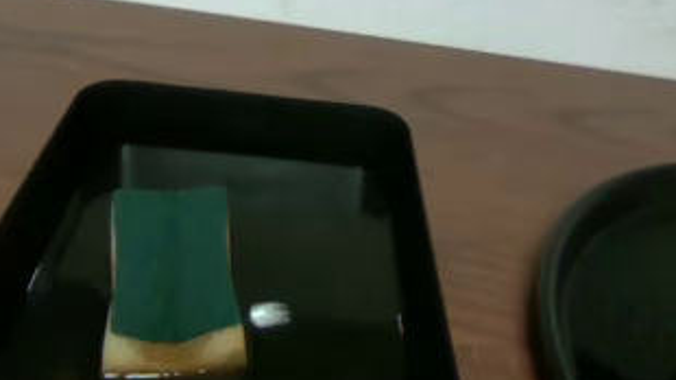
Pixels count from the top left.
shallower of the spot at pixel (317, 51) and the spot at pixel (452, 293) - The spot at pixel (452, 293).
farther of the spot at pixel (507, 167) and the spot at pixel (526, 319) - The spot at pixel (507, 167).
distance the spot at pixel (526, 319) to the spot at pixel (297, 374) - 119 millimeters.
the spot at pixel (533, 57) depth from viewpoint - 614 millimeters.
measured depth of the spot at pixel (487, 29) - 600 millimeters.
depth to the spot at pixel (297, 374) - 301 millimeters.
